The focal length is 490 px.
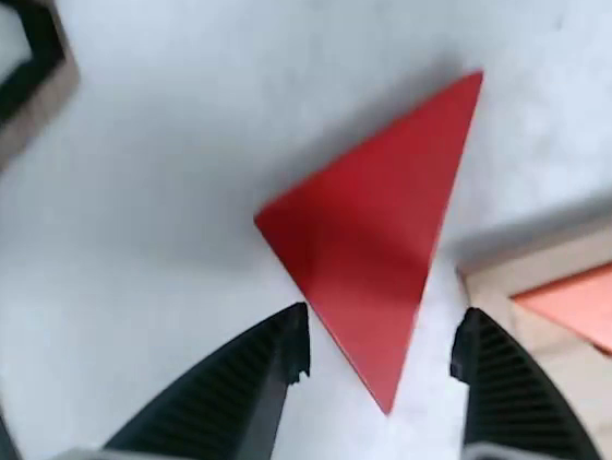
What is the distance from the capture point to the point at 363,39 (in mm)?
122

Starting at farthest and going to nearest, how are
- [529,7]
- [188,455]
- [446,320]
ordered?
1. [446,320]
2. [529,7]
3. [188,455]

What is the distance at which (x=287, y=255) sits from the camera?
0.437 ft

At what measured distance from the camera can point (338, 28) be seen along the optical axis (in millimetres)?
122

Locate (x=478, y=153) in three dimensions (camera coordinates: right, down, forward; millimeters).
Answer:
(46, -20, 130)

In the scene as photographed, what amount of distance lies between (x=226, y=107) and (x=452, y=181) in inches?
2.41

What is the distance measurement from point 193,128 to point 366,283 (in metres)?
0.061

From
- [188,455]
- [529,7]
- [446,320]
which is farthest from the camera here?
[446,320]

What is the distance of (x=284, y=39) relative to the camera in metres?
0.122

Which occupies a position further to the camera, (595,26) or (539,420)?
(595,26)

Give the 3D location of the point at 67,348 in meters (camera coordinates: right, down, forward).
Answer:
(-0.067, 0.033, 0.143)

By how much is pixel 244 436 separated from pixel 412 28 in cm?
10.0

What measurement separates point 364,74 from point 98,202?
76 millimetres

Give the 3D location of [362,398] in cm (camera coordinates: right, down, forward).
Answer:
(1.7, 5.1, 14.8)

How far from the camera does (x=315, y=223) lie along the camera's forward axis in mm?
131

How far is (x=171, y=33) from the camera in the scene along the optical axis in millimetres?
122

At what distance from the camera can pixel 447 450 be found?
15.3 centimetres

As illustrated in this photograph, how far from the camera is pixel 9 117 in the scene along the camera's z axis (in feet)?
0.417

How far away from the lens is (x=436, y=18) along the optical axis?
12.1 centimetres

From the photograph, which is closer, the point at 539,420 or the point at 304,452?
the point at 539,420

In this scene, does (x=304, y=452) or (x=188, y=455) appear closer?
(x=188, y=455)

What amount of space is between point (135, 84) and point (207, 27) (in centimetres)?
2.3

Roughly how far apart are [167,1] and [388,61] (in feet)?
0.180
